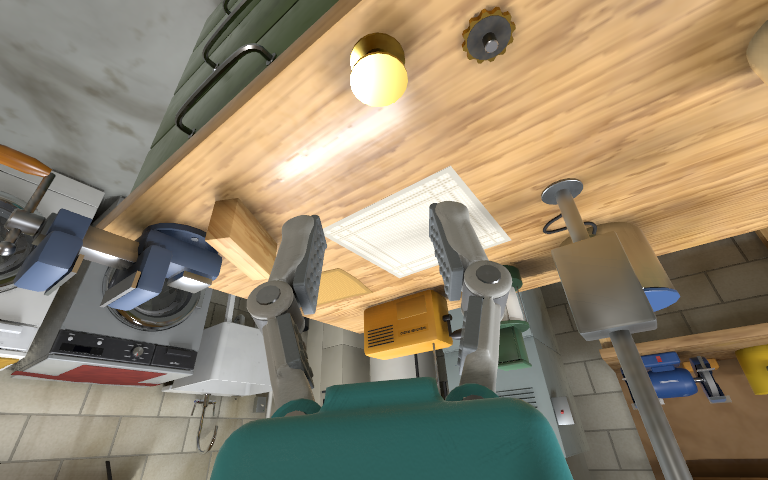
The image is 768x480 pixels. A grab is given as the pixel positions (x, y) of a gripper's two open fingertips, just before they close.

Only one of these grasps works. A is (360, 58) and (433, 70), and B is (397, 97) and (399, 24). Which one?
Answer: B

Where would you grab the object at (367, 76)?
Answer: [[340, 68], [416, 62]]

